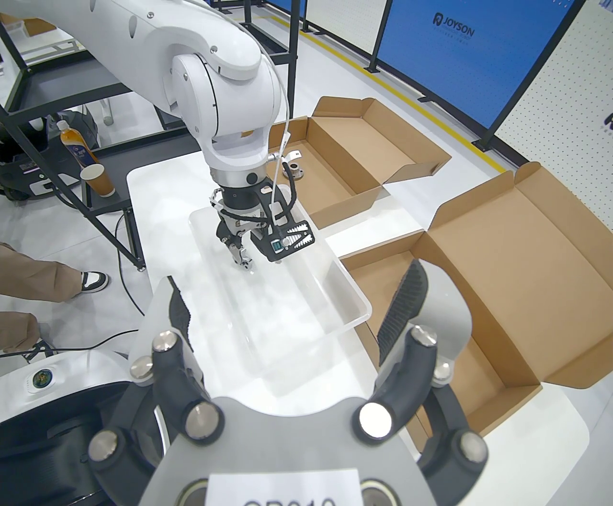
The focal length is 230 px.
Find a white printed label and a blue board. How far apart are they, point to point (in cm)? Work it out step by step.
White printed label: pixel (313, 487), depth ~ 4.5 cm
Blue board: pixel (471, 51), depth ~ 149.4 cm
Gap across the image ~ 198.1 cm
Depth gap = 149.4 - 4.5 = 144.9 cm
Total distance = sqrt(gap across the image**2 + depth gap**2) = sqrt(198.1**2 + 144.9**2) = 245.4 cm
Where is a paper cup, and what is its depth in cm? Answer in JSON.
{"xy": [94, 174], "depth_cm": 73.5}
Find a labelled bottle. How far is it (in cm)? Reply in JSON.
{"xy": [71, 137], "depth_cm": 72.2}
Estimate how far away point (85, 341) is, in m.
0.884
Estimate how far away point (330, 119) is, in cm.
66.1
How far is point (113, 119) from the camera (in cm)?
161.4
